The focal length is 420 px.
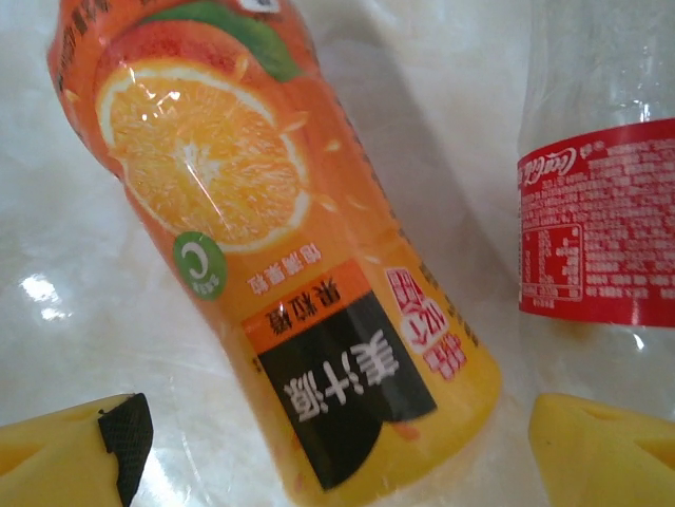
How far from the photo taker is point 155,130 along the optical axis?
82 millimetres

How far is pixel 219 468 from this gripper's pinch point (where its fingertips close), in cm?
7.3

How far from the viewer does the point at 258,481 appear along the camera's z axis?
0.141 m

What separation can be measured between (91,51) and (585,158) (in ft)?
0.367

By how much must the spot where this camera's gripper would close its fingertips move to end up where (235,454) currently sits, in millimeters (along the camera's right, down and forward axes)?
(-36, 32, 48)

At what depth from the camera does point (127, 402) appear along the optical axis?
0.084 meters

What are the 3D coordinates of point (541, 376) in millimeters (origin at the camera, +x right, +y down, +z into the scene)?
(72, 42, 145)

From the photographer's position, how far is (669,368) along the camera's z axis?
147mm

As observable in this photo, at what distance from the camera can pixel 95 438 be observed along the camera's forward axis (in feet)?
0.243

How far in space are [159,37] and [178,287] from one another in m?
0.083

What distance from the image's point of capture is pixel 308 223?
0.085 meters

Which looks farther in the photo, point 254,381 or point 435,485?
point 435,485

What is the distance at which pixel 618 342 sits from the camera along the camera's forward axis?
0.480 ft

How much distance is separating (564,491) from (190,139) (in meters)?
0.102

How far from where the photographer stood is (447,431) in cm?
8.2

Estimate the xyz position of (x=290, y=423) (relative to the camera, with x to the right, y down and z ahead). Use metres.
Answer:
(-0.010, 0.036, 0.089)

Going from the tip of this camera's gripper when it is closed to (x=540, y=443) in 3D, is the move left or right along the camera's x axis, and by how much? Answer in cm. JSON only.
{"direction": "right", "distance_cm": 4.4}

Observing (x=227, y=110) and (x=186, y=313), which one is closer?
(x=227, y=110)

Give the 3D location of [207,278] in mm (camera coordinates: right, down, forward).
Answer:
(-28, 4, 89)

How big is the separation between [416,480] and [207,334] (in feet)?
0.284

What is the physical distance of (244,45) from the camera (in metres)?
0.086

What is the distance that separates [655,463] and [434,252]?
9.0cm

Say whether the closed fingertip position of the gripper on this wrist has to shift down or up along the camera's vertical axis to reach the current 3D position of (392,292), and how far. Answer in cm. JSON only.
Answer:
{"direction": "up", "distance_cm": 2.8}

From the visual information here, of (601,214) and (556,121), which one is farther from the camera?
(556,121)

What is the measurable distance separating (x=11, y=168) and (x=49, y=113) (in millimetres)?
23
